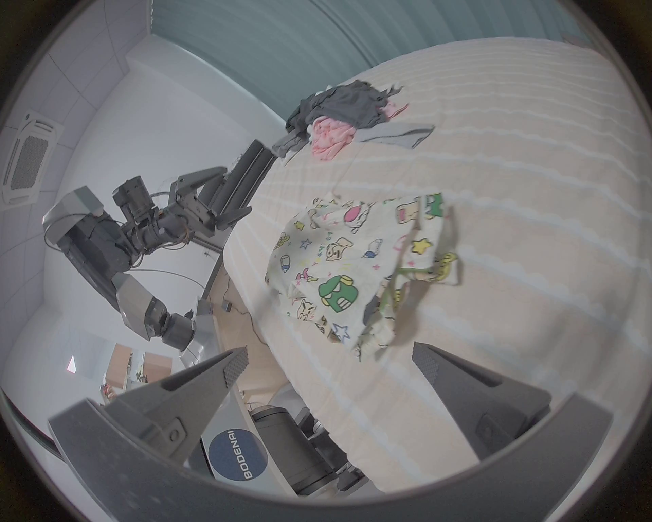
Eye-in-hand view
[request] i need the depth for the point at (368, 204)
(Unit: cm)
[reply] 22.3 cm.
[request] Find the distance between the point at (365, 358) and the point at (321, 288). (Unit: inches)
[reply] 4.2 in.
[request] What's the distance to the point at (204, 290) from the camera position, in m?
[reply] 2.380 m.
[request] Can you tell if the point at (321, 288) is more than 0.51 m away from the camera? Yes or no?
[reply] No.
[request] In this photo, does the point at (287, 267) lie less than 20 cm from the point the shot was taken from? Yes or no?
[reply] No.
